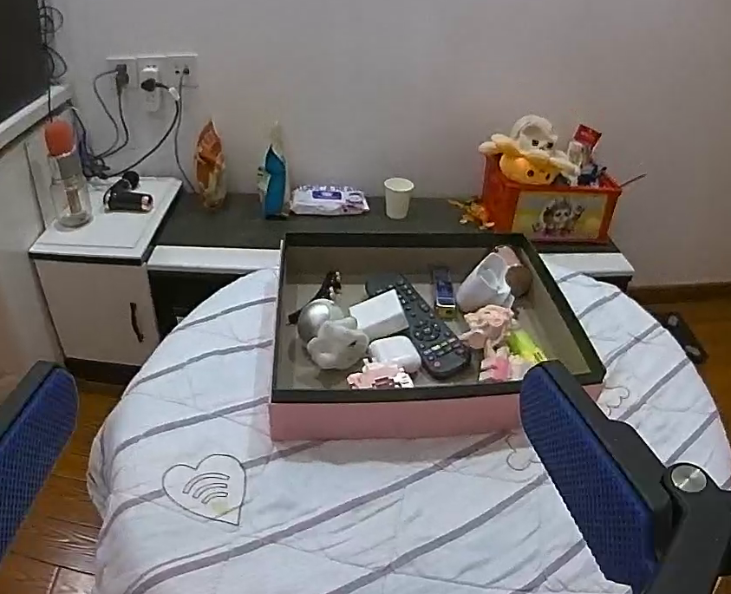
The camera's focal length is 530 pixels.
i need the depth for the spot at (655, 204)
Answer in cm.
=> 154.6
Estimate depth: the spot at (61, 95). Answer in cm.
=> 114.6
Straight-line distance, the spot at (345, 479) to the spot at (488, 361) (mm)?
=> 158
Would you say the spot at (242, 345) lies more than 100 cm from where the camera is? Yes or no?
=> no
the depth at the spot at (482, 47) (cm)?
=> 123.7
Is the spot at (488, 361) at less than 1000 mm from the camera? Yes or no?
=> yes
